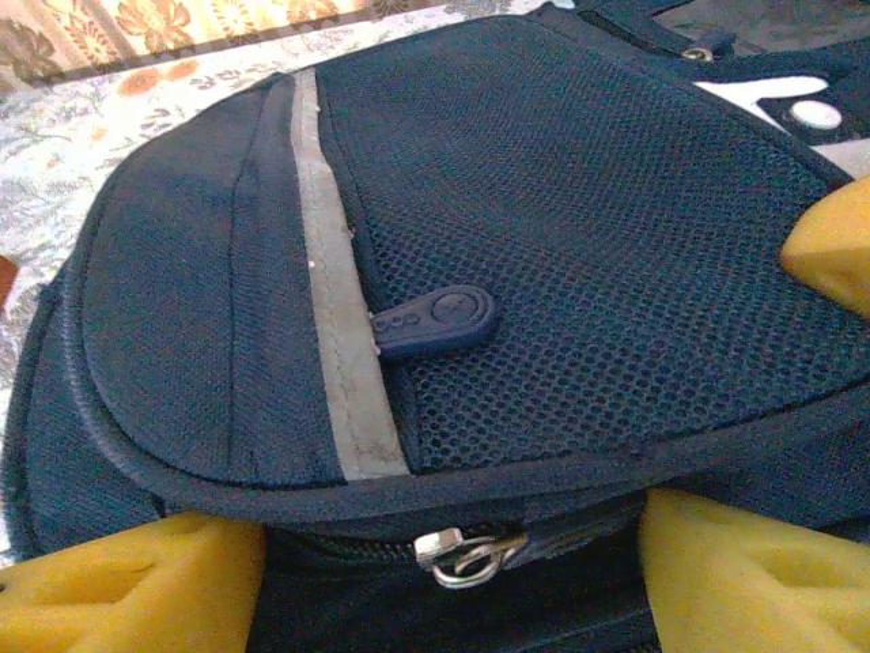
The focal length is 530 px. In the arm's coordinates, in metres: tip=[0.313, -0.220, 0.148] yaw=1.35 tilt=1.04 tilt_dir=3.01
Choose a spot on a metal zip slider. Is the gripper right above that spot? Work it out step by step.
Metal zip slider: at (469, 555)
Going straight down, the gripper lands at: (449, 521)
Error right in the image ≈ 0.004 m
Error up in the image ≈ -0.008 m
Image right, in the arm's axes = (cos(yaw), sin(yaw)) = (cos(1.35), sin(1.35)) = (0.219, 0.976)
Image up, in the arm's axes = (-sin(yaw), cos(yaw)) = (-0.976, 0.219)
Move = error right · image right + error up · image up = 0.004 · (0.219, 0.976) + (-0.008) · (-0.976, 0.219) = (0.009, 0.002) m
New position = tip + move = (0.313, -0.220) + (0.009, 0.002) = (0.322, -0.218) m
Distance to move = √(0.009² + 0.002²) = 0.009 m
Lined up (within 0.02 m)? 0.009 < 0.02, so yes
